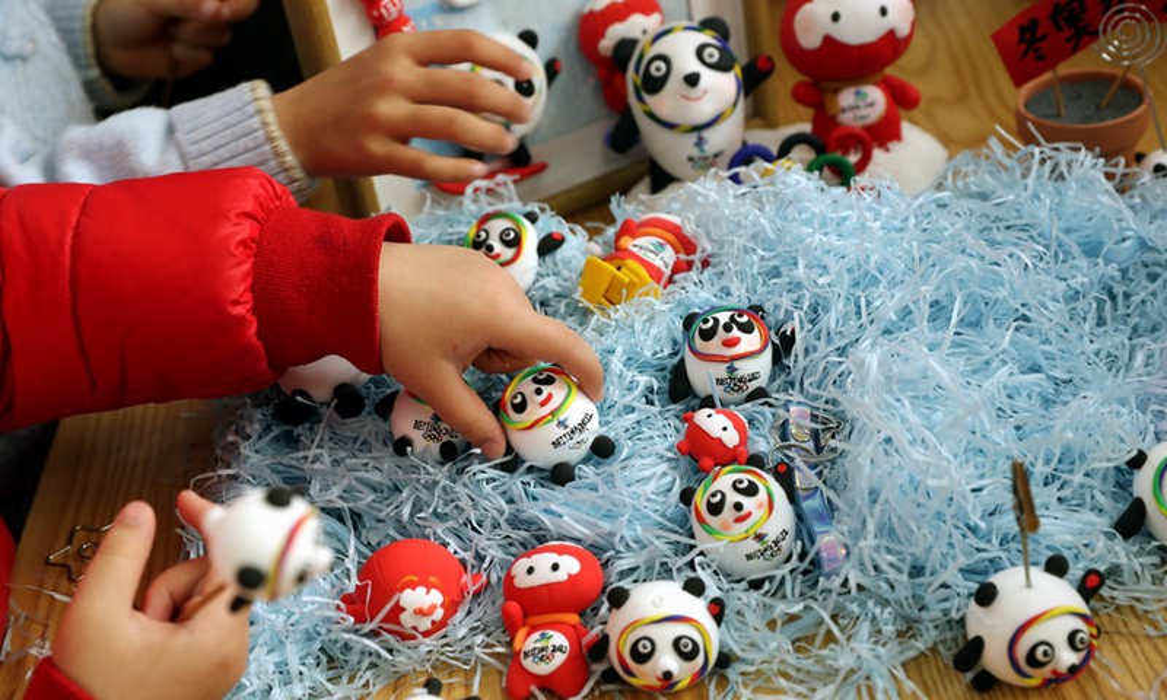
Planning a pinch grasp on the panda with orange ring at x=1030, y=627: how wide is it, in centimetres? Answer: 4.4cm
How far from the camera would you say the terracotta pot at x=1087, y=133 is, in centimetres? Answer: 77.8cm
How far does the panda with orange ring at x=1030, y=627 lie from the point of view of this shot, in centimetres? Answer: 58.4cm
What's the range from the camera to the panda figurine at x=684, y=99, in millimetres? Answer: 804mm
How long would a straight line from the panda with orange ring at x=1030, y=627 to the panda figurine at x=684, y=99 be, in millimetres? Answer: 326mm
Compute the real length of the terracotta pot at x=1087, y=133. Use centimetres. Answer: 6.2cm
